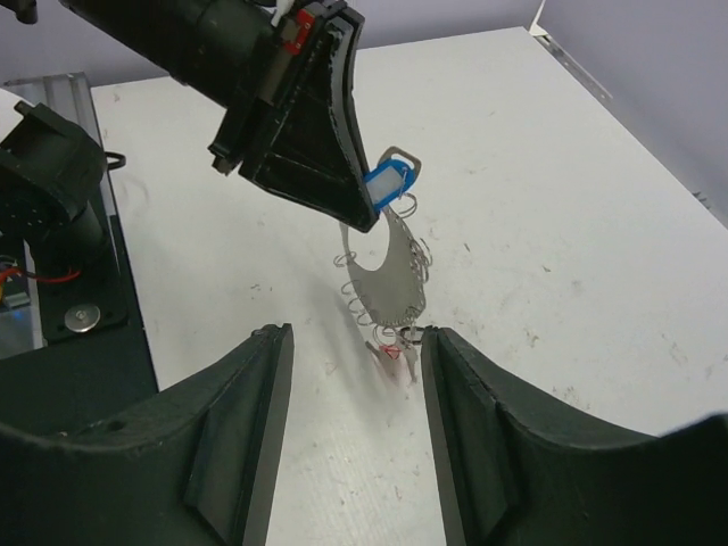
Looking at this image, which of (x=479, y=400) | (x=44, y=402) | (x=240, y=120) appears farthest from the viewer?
(x=44, y=402)

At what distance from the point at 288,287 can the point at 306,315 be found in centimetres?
3.7

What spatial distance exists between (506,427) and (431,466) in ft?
1.228

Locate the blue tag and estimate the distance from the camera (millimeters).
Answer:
[388, 181], 293 millimeters

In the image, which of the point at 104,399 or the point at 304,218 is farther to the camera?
the point at 304,218

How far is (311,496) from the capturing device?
39.2 cm

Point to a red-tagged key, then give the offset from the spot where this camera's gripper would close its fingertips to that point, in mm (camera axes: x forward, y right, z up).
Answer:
[394,354], offset (322, 31, -59)

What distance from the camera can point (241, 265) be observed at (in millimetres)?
508

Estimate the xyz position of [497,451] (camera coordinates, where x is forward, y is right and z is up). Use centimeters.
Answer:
(7.1, 1.9, -2.6)

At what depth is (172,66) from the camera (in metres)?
0.254

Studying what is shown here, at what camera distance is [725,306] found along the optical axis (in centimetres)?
56.1

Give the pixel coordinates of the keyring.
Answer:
(388, 273)

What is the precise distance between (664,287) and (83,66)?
2.515 feet

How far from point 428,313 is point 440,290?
3.3 cm

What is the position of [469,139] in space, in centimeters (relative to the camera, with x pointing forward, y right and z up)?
(67.0, 14.3, 18.2)

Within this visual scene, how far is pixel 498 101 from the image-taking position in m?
0.730

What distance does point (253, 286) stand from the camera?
1.628ft

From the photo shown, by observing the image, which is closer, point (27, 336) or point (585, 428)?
point (585, 428)

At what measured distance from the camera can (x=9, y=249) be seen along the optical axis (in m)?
0.477

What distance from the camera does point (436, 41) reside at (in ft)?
2.635
